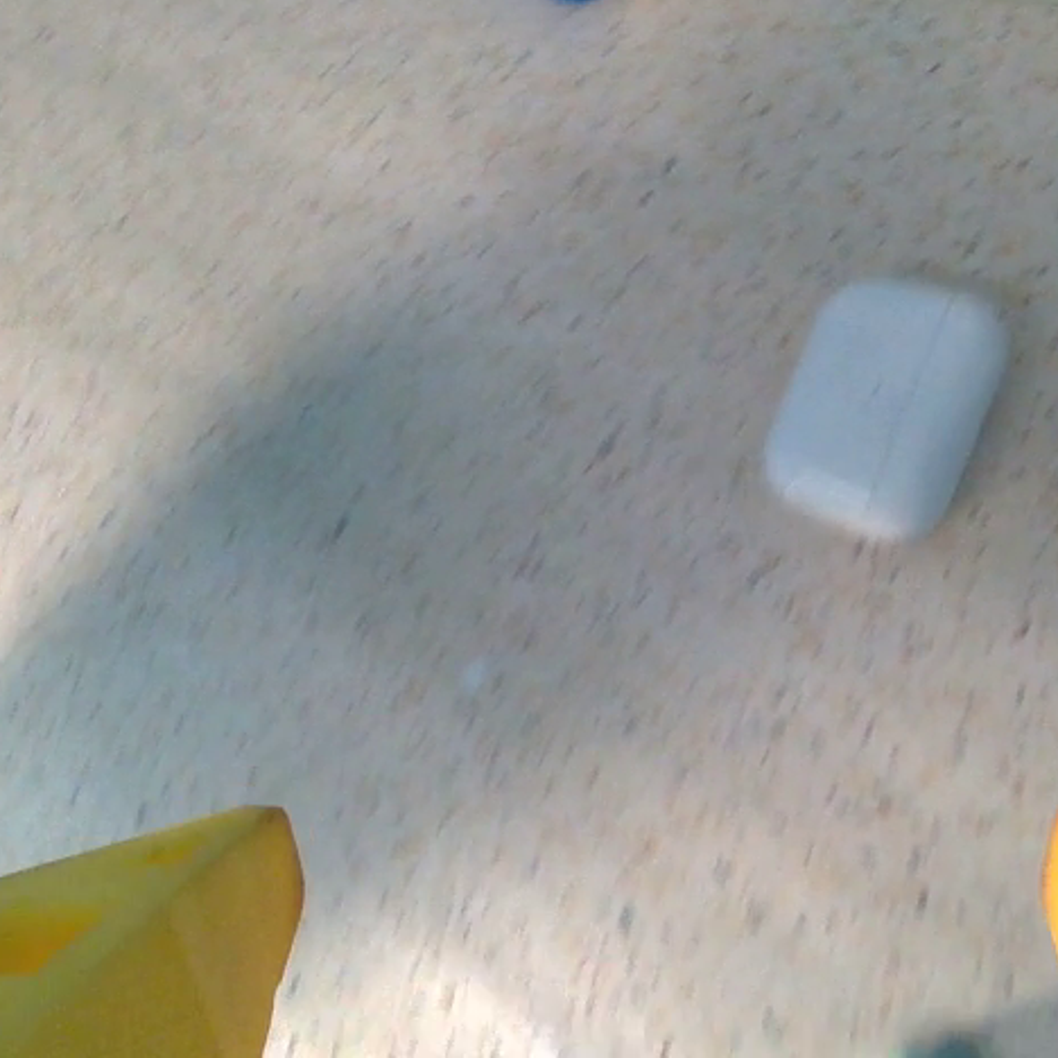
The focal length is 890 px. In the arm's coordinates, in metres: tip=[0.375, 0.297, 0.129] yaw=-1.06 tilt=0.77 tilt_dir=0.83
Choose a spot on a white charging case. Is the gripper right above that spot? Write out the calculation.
White charging case: pixel (896, 378)
Where the gripper would land: (823, 801)
Error right in the image ≈ 0.025 m
Error up in the image ≈ 0.092 m
Image right, in the arm's axes = (cos(yaw), sin(yaw)) = (cos(-1.06), sin(-1.06)) = (0.489, -0.872)
Image up, in the arm's axes = (-sin(yaw), cos(yaw)) = (0.872, 0.489)
Move = error right × image right + error up × image up = 0.025 × (0.489, -0.872) + 0.092 × (0.872, 0.489) = (0.092, 0.023) m
New position = tip + move = (0.375, 0.297) + (0.092, 0.023) = (0.467, 0.320) m
Length of the move = √(0.092² + 0.023²) = 0.095 m
Lined up (within 0.02 m)? 0.095 ≥ 0.02, so no
